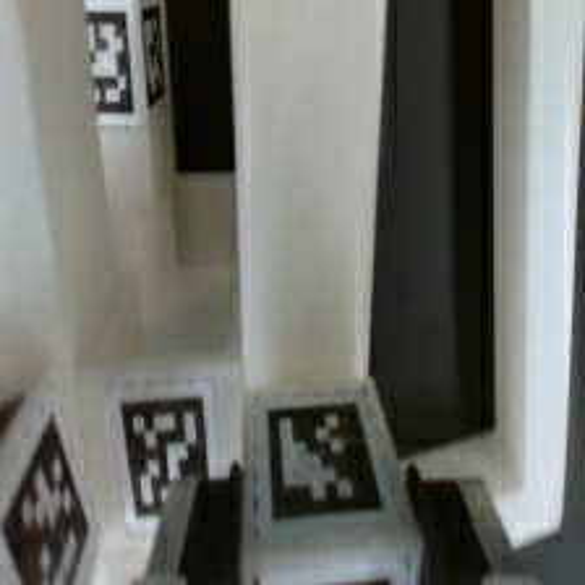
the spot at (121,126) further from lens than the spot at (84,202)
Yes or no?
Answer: yes
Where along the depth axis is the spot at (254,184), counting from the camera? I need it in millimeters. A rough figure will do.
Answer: 92 mm
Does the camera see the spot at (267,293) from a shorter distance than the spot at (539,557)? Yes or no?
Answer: yes
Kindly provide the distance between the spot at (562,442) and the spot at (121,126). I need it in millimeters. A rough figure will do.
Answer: 207 mm
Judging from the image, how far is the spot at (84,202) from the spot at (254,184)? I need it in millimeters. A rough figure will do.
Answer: 48 mm
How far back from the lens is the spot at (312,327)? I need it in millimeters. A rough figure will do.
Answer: 100 mm
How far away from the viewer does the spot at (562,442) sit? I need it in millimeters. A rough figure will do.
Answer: 192 mm
